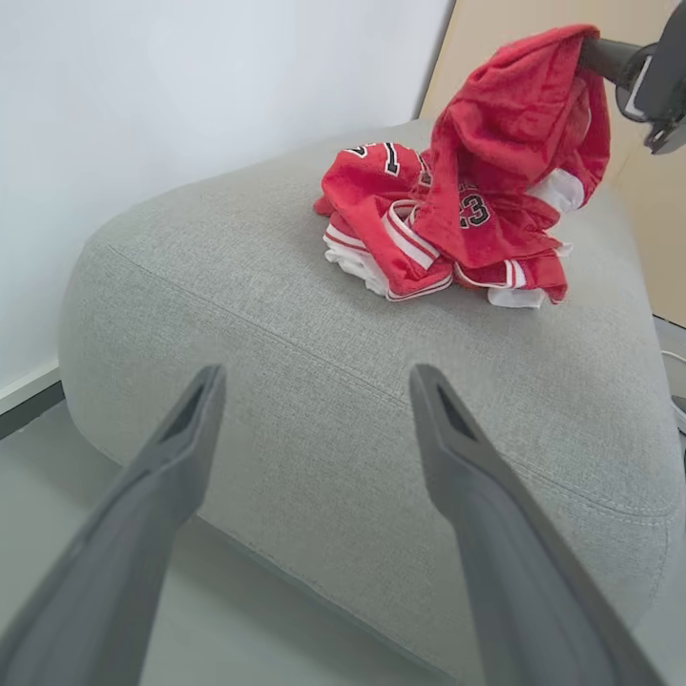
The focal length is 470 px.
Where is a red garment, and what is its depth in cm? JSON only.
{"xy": [513, 125], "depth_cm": 31.1}
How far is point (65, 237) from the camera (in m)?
0.505
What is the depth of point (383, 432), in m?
0.316
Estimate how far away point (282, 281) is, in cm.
35.9
